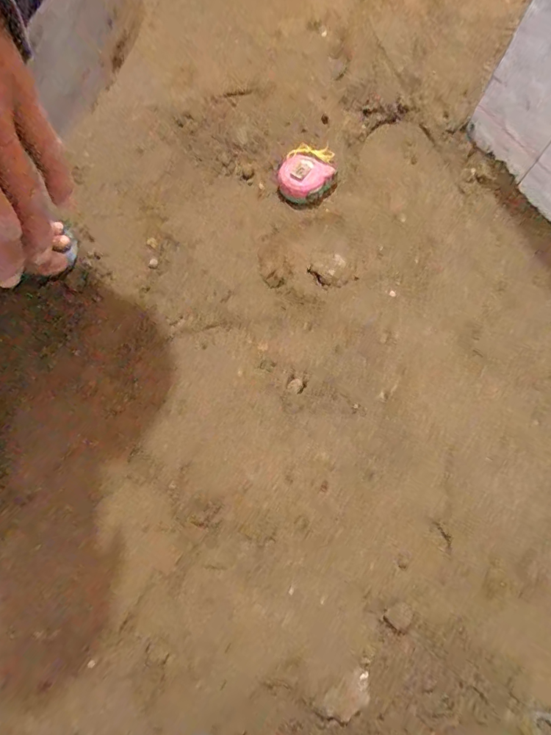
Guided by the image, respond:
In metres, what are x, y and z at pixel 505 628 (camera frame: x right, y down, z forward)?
(0.241, 0.273, 0.437)

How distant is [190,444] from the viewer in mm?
490

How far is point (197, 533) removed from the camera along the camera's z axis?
1.531 ft

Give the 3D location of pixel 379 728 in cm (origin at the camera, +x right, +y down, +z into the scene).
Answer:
(10.1, 35.2, 40.7)

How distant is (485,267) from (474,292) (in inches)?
1.63

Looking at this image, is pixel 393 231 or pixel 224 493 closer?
pixel 224 493

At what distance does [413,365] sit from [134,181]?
480 millimetres

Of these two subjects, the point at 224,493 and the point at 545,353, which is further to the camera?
the point at 545,353

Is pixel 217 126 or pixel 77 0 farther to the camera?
pixel 217 126

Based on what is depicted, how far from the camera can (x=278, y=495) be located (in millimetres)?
473

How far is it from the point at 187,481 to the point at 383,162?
52.8 centimetres

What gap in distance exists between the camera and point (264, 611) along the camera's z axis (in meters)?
0.446

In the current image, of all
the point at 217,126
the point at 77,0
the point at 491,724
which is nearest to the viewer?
the point at 77,0

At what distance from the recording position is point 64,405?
0.507m

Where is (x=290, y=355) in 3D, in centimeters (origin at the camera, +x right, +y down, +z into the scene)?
(1.9, -1.5, 52.5)

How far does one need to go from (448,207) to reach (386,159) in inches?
4.77

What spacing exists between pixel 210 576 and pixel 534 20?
0.728 meters

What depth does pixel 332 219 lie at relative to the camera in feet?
1.955

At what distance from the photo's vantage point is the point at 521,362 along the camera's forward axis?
0.520 metres

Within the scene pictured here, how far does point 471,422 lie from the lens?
496mm

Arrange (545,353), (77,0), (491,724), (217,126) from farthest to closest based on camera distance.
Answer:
(217,126)
(545,353)
(491,724)
(77,0)

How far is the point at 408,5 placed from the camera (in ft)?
2.313

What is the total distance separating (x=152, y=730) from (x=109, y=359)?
39.4cm
